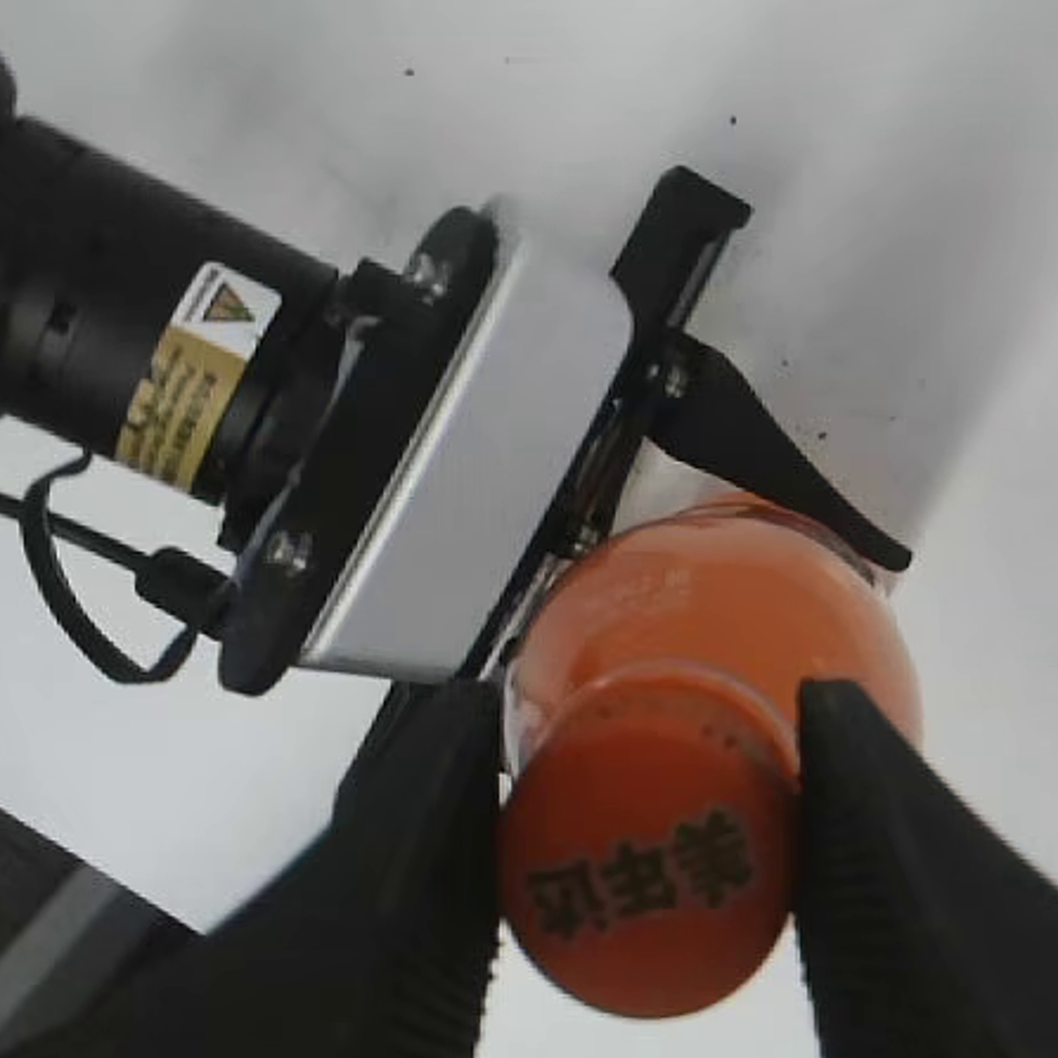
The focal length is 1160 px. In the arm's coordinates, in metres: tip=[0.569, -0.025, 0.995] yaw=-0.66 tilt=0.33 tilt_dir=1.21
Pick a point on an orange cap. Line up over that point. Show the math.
Orange cap: at (649, 874)
Where the gripper would land: (654, 770)
Offset right in the picture ~ 0.001 m
Offset up in the picture ~ -0.004 m
Picture right, in the arm's axes = (cos(yaw), sin(yaw)) = (cos(-0.66), sin(-0.66)) = (0.790, -0.613)
Picture up, in the arm's axes = (-sin(yaw), cos(yaw)) = (0.613, 0.790)
Move = offset right * picture right + offset up * picture up = 0.001 * (0.790, -0.613) + (-0.004) * (0.613, 0.790) = (-0.002, -0.004) m
Target = tip + move = (0.569, -0.025) + (-0.002, -0.004) = (0.567, -0.029) m
Distance to move = sqrt((-0.002)**2 + (-0.004)**2) = 0.004 m
Lined up before the move (within 0.02 m)? 0.004 < 0.02, so yes
